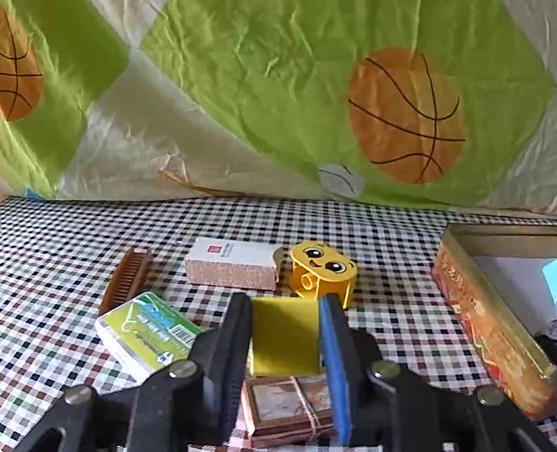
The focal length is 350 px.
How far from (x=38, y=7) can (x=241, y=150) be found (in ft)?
1.088

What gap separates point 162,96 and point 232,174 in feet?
0.429

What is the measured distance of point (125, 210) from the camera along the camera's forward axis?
41.8 cm

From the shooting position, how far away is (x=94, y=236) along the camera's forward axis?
0.354 meters

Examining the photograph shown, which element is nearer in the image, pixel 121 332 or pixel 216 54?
pixel 121 332

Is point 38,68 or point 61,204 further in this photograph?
point 61,204

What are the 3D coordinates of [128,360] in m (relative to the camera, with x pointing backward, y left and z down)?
(-0.186, 0.091, 0.082)

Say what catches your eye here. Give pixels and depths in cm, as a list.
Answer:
- green card box (147, 334): 20.6 cm
- banded brown deck (289, 407): 17.4 cm
- yellow block (286, 334): 12.7 cm
- brown comb (127, 280): 27.3 cm
- tin (477, 317): 23.3 cm
- checked tablecloth (11, 339): 20.5 cm

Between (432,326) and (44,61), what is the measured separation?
50.6cm

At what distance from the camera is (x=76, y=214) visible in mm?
399

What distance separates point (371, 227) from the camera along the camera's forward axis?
397mm

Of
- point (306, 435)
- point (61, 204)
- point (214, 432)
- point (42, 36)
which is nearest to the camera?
point (214, 432)

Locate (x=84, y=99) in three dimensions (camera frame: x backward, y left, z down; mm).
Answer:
(-354, 236, -151)

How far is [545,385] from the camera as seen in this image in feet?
0.483

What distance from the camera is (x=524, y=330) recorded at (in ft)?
0.572

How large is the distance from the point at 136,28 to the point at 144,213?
225 millimetres

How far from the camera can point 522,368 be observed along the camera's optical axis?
0.169 metres

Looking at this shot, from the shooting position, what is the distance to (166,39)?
32.9 cm
